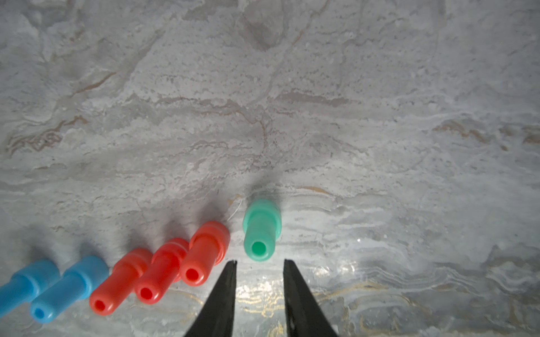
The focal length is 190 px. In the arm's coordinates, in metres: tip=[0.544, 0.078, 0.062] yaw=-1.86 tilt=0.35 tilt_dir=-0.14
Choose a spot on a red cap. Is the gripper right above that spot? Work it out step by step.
Red cap: pixel (209, 243)
Spot straight below the gripper: (264, 261)
Error right in the image ≈ -0.037 m
Error up in the image ≈ -0.001 m
Image right, in the arm's axes = (cos(yaw), sin(yaw)) = (cos(-1.86), sin(-1.86)) = (-0.285, -0.958)
Image up, in the arm's axes = (-sin(yaw), cos(yaw)) = (0.958, -0.285)
Move = error right × image right + error up × image up = -0.037 × (-0.285, -0.958) + (-0.001) × (0.958, -0.285) = (0.010, 0.036) m
New position = tip + move = (0.544, 0.078) + (0.010, 0.036) = (0.554, 0.114) m
Length of the move = √(0.010² + 0.036²) = 0.037 m
Lined up (within 0.02 m)? 0.037 ≥ 0.02, so no
